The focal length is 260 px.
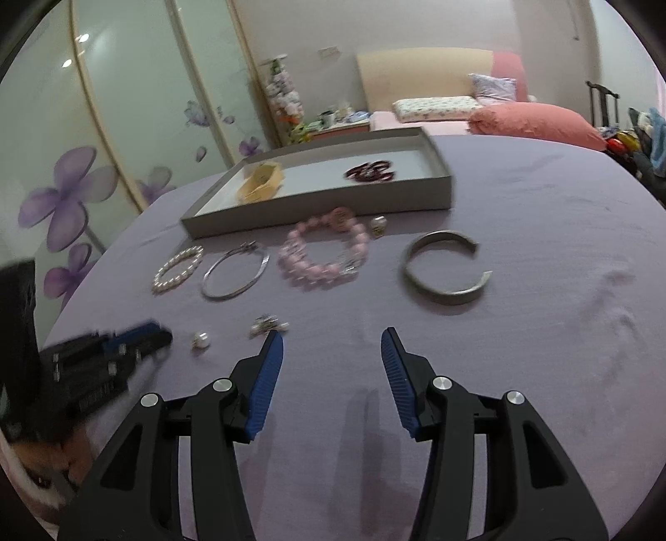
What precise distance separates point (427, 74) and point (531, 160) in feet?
6.378

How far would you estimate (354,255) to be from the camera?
202mm

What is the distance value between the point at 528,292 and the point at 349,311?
0.417 feet

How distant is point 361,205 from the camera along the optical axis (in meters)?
0.235

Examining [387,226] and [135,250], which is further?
[135,250]

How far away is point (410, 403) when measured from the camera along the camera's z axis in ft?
0.231

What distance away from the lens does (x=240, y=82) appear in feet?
5.009

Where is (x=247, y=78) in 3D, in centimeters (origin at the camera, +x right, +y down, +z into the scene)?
(-70.8, -160.4, 162.0)

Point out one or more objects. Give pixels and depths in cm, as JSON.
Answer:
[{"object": "single pearl stud", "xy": [200, 340], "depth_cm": 17.0}]

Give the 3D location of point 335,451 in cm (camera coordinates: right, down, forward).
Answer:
(0.2, 9.1, 10.6)

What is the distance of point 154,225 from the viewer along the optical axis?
425 millimetres

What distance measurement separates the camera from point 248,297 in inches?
8.00

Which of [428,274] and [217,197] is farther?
[217,197]

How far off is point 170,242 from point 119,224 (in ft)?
2.355

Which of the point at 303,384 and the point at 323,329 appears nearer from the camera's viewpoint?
the point at 303,384

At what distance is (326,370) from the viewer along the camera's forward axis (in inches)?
5.59

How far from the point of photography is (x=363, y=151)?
0.376 metres

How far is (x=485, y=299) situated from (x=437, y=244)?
6.4 centimetres
